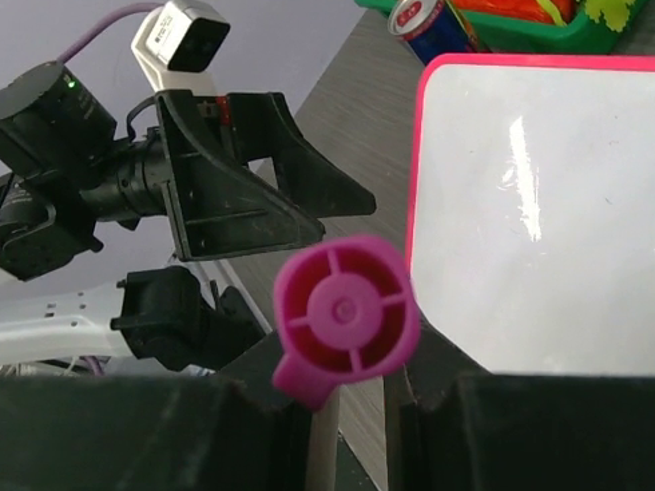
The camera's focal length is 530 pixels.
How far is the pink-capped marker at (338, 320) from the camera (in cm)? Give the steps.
Actual span: about 1.7 cm
Edges: (317, 245), (356, 382)
Span in the image = sqrt((356 - 317)^2 + (382 - 245)^2) = 142 px
Distance = focal length * actual span / span in the image = 530 * 1.7 / 142 = 6.3 cm
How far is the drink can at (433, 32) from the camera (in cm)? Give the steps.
Actual span: about 4.6 cm
Edges: (412, 50), (457, 12)
Span in the image = sqrt((457 - 412)^2 + (50 - 12)^2) = 59 px
Distance = focal length * actual span / span in the image = 530 * 4.6 / 59 = 41.3 cm
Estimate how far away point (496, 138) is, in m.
0.272
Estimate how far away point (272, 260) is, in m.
0.647
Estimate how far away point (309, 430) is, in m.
0.062
